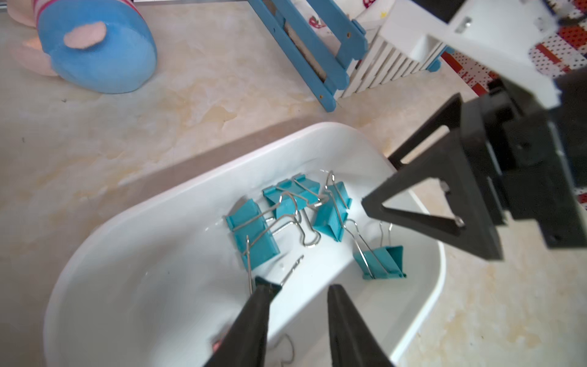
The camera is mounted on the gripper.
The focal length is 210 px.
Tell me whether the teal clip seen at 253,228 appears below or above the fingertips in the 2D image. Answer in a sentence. The teal clip seen at 253,228 appears above the fingertips in the 2D image.
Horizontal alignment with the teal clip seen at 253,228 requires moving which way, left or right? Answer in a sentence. To grasp the teal clip seen at 253,228, the jaws have to slide left.
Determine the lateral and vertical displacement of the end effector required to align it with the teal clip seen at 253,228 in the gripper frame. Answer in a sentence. The in-plane displacement from the gripper axis to the teal clip seen at 253,228 amounts to 3.8 cm left and 3.1 cm down.
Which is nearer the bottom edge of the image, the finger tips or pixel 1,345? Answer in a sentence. Pixel 1,345 is closer to the bottom edge than the finger tips.
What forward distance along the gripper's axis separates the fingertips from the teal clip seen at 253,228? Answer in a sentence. For the fingertips to be even with the teal clip seen at 253,228, the arm must advance 8.5 cm.
